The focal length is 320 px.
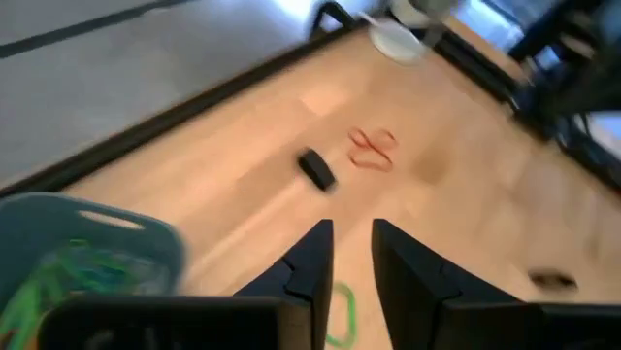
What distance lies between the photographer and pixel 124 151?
346 mm

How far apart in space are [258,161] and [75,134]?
117.3 cm

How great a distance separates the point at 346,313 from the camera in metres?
0.335

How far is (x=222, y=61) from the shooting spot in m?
1.614

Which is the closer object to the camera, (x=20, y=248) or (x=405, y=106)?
(x=20, y=248)

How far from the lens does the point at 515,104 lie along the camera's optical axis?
1.959 feet

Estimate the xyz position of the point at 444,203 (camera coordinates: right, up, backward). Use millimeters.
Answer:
(188, -36, -449)

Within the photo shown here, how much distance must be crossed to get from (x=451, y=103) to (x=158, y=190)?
19.77 inches

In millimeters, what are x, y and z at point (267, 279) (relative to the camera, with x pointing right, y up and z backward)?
(-9, -21, -65)

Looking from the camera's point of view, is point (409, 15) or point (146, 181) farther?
point (409, 15)

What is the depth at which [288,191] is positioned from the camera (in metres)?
0.388

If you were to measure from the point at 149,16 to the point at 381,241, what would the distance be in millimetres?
1969

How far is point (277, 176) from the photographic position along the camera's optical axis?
393 millimetres

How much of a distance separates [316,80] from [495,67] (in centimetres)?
40.8

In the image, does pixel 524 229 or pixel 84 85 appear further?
pixel 84 85

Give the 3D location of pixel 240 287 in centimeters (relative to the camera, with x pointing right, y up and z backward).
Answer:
(-7.4, -11.0, -31.8)

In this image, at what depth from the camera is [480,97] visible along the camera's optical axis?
1.986 feet

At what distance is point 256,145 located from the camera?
1.336 feet

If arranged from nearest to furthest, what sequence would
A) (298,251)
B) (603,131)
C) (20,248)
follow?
(298,251) < (20,248) < (603,131)

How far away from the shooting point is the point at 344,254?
14.46 inches

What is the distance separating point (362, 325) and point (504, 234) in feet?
0.867

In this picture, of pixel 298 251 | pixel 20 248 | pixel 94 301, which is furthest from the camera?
pixel 20 248

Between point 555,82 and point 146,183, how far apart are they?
2.220 ft
